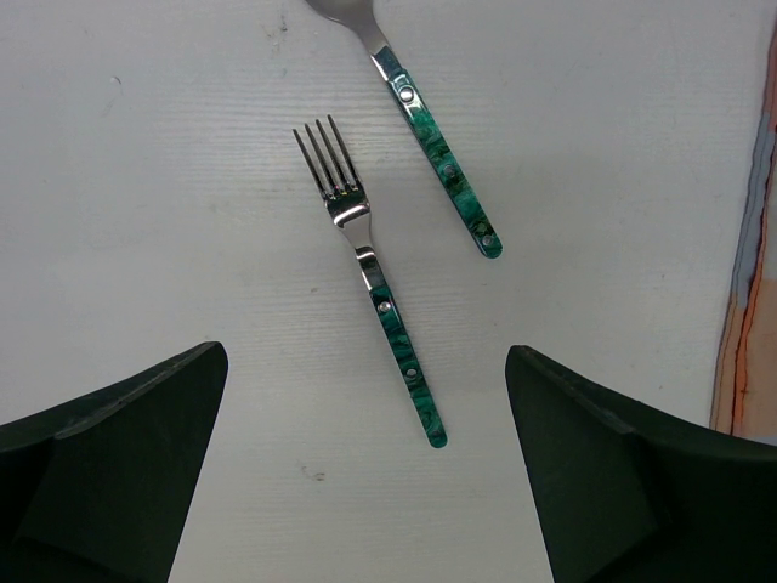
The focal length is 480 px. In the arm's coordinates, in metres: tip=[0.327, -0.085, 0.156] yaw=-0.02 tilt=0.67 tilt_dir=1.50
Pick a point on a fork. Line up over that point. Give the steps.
Fork: at (341, 188)
Going straight down, the gripper lands at: (365, 279)
Error right in the picture: about -0.013 m
Error up in the picture: about 0.053 m
Picture right, in the arm's axes = (cos(yaw), sin(yaw)) = (cos(-0.02), sin(-0.02)) = (1.000, -0.020)
Picture up, in the arm's axes = (-sin(yaw), cos(yaw)) = (0.020, 1.000)
Move = error right * picture right + error up * picture up = -0.013 * (1.000, -0.020) + 0.053 * (0.020, 1.000) = (-0.012, 0.053) m
Goal = tip + move = (0.327, -0.085) + (-0.012, 0.053) = (0.315, -0.032) m
Distance to move = sqrt((-0.012)^2 + 0.053^2) = 0.054 m
Lined up already (within 0.02 m)? 0.054 >= 0.02, so no
